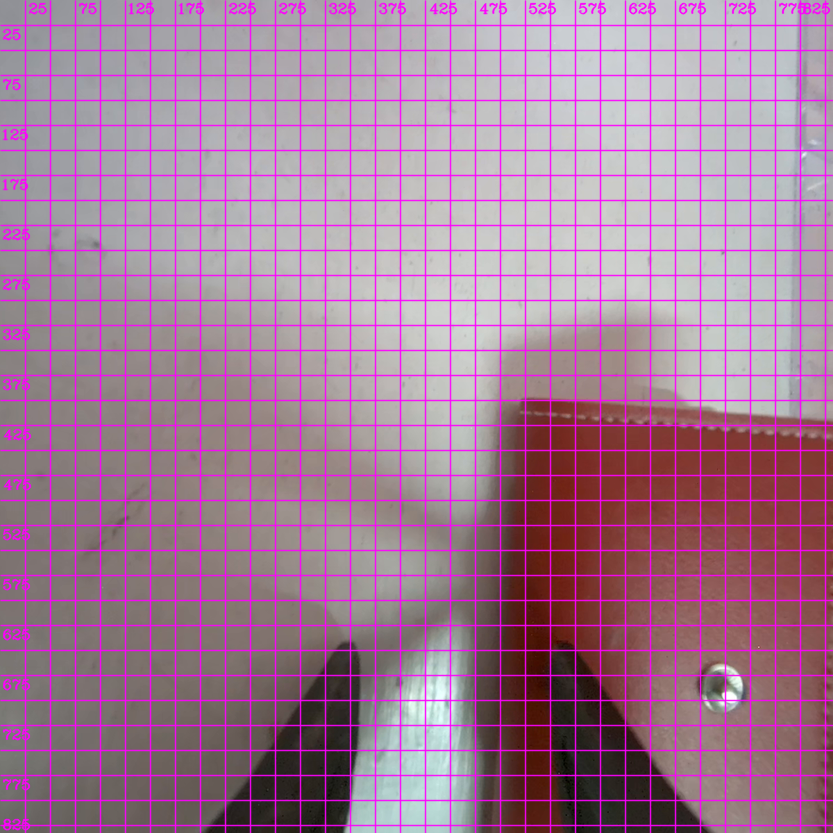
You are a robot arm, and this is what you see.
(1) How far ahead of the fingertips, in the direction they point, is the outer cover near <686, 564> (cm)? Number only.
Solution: 0.8
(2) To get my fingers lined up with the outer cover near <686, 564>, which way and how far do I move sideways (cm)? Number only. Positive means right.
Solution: 4.7
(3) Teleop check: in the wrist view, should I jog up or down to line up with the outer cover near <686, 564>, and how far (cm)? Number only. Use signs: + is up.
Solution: 2.0
